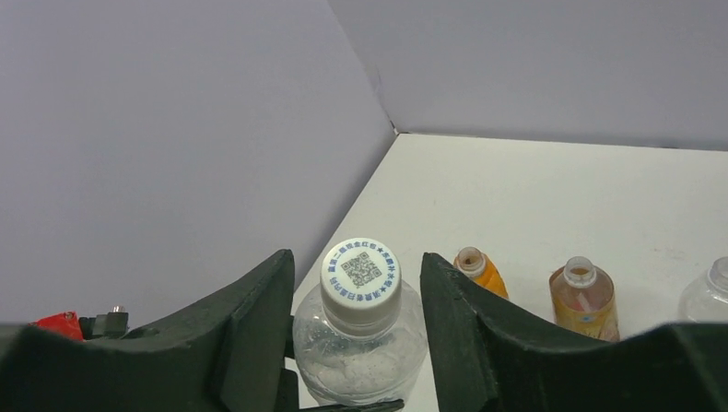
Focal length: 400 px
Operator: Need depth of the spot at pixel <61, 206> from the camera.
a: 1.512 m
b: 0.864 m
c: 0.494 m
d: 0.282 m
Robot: c
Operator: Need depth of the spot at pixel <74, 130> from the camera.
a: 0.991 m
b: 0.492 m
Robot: b
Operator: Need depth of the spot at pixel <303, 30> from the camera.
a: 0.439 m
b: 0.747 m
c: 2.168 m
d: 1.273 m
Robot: b
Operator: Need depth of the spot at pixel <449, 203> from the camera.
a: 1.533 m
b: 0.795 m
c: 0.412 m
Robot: b
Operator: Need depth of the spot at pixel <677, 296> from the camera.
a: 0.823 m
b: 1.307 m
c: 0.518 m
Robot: c
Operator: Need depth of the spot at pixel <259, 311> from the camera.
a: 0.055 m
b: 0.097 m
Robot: b
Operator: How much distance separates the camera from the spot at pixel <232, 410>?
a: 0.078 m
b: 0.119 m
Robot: a
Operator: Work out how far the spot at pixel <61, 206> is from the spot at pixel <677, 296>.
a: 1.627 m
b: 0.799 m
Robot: b
